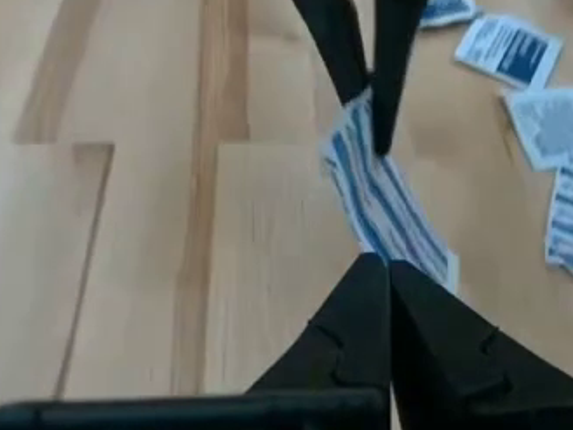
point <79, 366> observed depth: 19.4 centimeters
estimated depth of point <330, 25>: 17.0 centimeters
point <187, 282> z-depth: 21.2 centimeters
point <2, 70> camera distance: 27.4 centimeters
